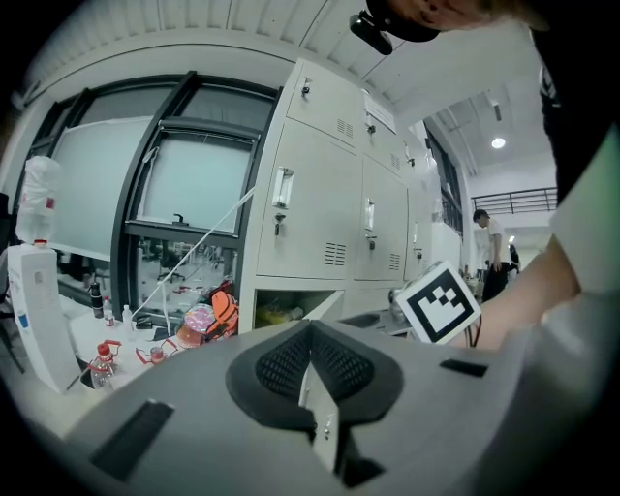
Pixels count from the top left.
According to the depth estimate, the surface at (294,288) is 0.358m from the camera.
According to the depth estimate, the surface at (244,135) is 0.925m from the camera.
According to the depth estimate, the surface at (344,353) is 0.071m from the camera.
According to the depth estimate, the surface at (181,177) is 0.811m from the camera.
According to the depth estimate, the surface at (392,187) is 0.526m from the camera.
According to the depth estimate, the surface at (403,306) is 0.117m from the camera.
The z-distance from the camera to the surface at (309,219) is 0.374m.
